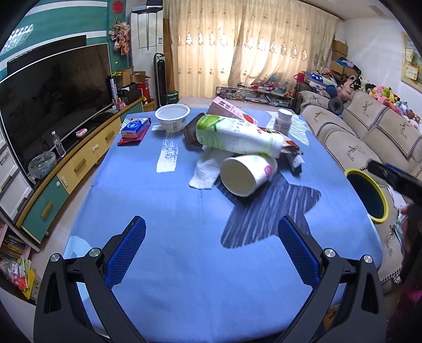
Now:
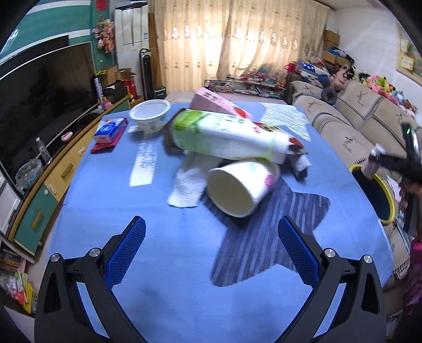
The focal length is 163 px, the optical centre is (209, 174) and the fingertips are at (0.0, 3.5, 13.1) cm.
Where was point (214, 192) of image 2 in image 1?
[226, 177]
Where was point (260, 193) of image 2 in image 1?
[261, 179]
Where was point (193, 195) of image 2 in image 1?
[209, 180]
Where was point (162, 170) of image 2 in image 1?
[183, 161]
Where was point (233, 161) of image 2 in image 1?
[241, 155]
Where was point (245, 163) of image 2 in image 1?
[250, 156]
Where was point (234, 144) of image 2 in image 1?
[242, 141]
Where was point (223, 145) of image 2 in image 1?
[234, 141]
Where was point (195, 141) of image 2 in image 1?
[213, 138]
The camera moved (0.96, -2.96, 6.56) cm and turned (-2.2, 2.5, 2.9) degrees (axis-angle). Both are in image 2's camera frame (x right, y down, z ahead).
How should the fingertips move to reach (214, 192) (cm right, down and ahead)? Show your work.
Same point in image 1: (226, 177)
Lens distortion: small
Without the rotation = (226, 177) rotated by (2.2, -2.5, -2.9) degrees = (219, 170)
Disparity in y = 170 - 192 = -22 px
Pixels from centre = 170 - 174 = -4 px
Depth = (focal length · move down - pixels from centre · move ahead) / disparity = (163 · (-2.96) - (-4) · 6.56) / (-22) = (-482.48 - (-26.24)) / (-22) = -456.24 / (-22) = 20.7 cm
Right of the camera = (x - centre x) · depth / focal length = (214 - 209) · 20.7 / 163 = 0.6 cm
Down from the camera = (y - centre y) · depth / focal length = (192 - 174) · 20.7 / 163 = 2.3 cm
Offset = (right, down, depth) - fingertips = (0.6, 2.3, 20.7) - (0.0, 3.5, 13.1) = (0.6, -1.2, 7.6) cm
Between the fingers? no
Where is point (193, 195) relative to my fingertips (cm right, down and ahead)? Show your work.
Same point in image 1: (209, 180)
Lens distortion: small
Without the rotation = (209, 180) rotated by (2.2, -2.5, -2.9) degrees = (202, 174)
Disparity in y = 174 - 195 = -21 px
Pixels from centre = 174 - 174 = 0 px
Depth = (focal length · move down - pixels from centre · move ahead) / disparity = (163 · (-2.96) - 0 · 6.56) / (-21) = (-482.48 - 0) / (-21) = -482.48 / (-21) = 23.0 cm
Right of the camera = (x - centre x) · depth / focal length = (193 - 209) · 23.0 / 163 = -2.3 cm
Down from the camera = (y - centre y) · depth / focal length = (195 - 174) · 23.0 / 163 = 3.0 cm
Offset = (right, down, depth) - fingertips = (-2.3, 3.0, 23.0) - (0.0, 3.5, 13.1) = (-2.3, -0.5, 9.9) cm
Between the fingers? no
